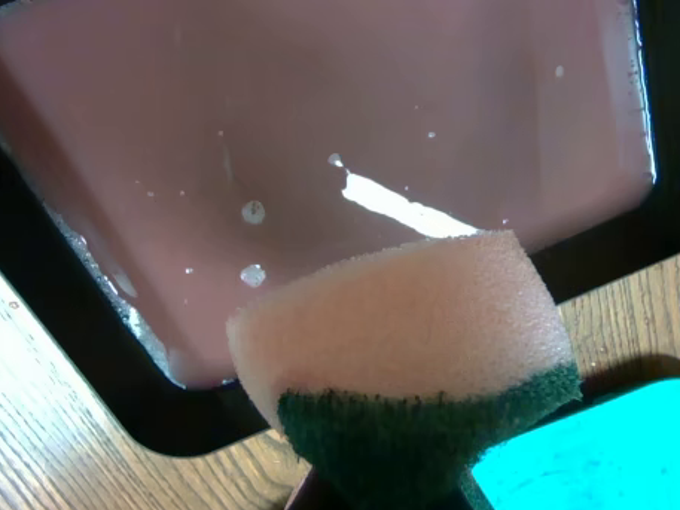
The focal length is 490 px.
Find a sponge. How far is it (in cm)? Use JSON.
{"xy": [402, 357], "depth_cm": 6.9}
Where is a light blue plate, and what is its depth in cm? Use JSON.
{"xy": [618, 470], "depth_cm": 30.5}
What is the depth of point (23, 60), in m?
0.17
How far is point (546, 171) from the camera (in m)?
0.22
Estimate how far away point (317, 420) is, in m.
0.07
